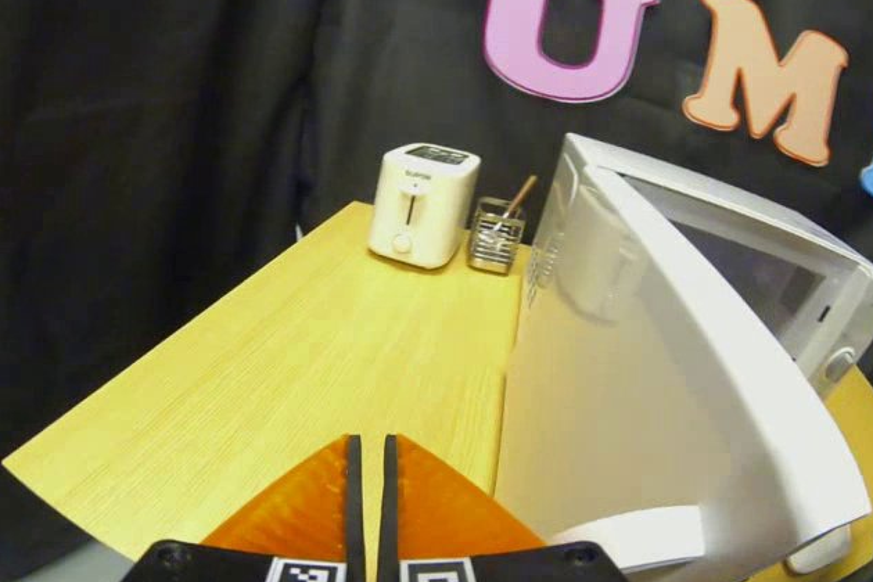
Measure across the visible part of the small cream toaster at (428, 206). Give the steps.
Physical span ≈ 13.2 cm
Endpoints: (375, 193), (465, 215)
Span in the image = √((465 − 375)² + (215 − 193)²) = 93 px
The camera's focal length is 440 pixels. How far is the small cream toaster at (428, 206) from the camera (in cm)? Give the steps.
Distance = focal length × physical span / span in the image = 440 × 13.2 / 93 = 62.5 cm
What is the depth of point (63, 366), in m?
0.466
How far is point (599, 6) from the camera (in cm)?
57.4
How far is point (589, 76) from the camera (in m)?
0.637
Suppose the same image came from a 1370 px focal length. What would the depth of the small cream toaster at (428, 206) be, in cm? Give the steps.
Distance = focal length × physical span / span in the image = 1370 × 13.2 / 93 = 194.5 cm
